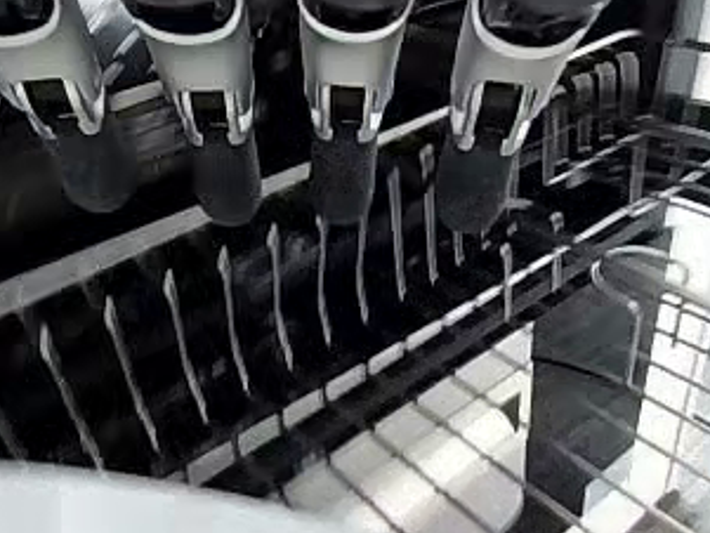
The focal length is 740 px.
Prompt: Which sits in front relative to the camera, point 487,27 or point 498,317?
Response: Point 487,27

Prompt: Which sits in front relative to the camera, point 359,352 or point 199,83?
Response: Point 199,83

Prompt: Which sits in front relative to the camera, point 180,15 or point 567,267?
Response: Point 180,15

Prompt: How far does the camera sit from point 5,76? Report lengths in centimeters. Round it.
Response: 12 cm

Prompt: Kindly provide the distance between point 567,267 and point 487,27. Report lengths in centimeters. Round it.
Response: 33 cm

